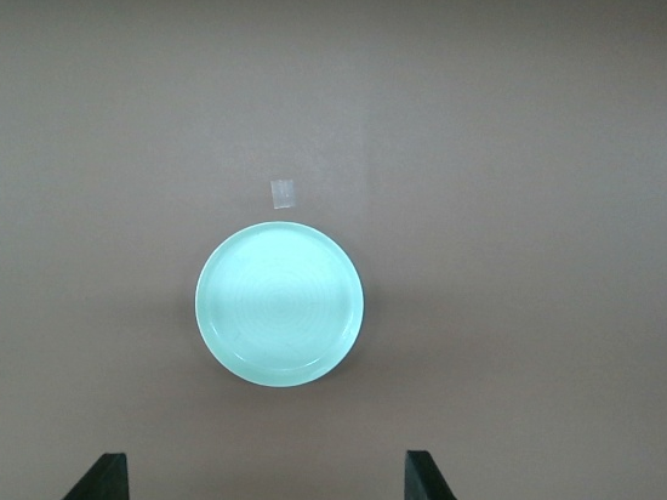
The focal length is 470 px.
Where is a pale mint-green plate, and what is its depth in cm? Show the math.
Location: (280, 290)
Edges: (195, 304), (363, 304)
Size in the image = 363 - 195 = 168 px
Real size ~ 18.4 cm
Depth = focal length * real size / size in the image = 470 * 18.4 / 168 = 51.5 cm
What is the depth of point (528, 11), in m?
0.490
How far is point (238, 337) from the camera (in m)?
0.535
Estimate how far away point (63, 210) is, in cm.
51.7
